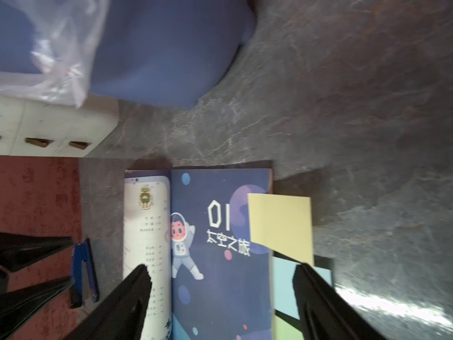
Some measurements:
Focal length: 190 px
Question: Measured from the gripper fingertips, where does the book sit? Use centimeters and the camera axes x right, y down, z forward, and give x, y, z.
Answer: (-5.2, 2.4, 20.2)

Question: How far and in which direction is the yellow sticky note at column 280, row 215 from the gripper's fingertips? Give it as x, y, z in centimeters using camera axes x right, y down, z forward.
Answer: (6.0, -0.6, 9.4)

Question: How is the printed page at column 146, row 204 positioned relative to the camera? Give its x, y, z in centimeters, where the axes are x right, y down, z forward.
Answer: (-11.7, 5.6, 30.6)

